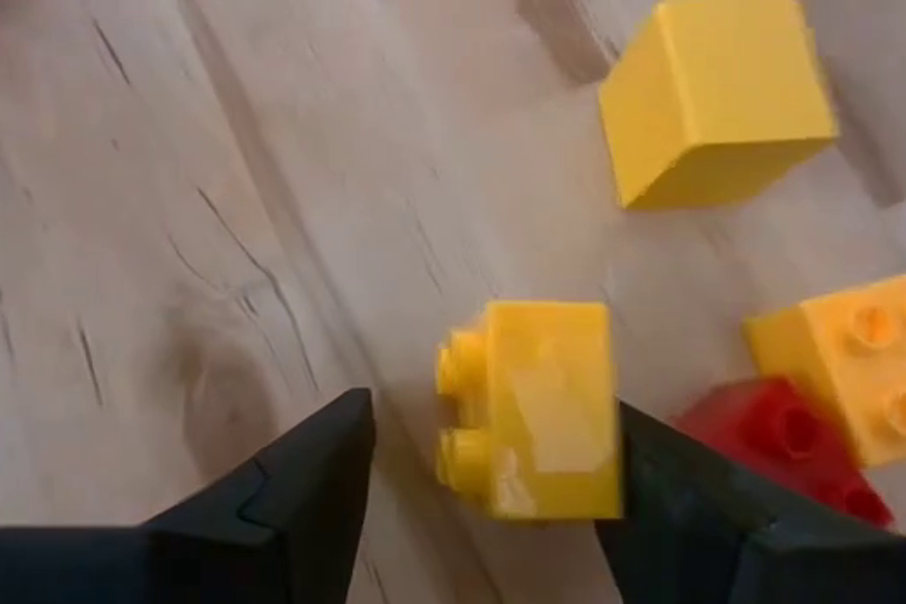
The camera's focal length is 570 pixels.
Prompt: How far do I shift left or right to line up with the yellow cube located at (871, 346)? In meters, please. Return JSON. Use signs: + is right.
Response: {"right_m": 0.069}

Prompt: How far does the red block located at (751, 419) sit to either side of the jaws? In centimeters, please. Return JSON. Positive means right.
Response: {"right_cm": 4.5}

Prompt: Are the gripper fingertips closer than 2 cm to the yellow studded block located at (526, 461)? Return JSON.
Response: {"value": false}

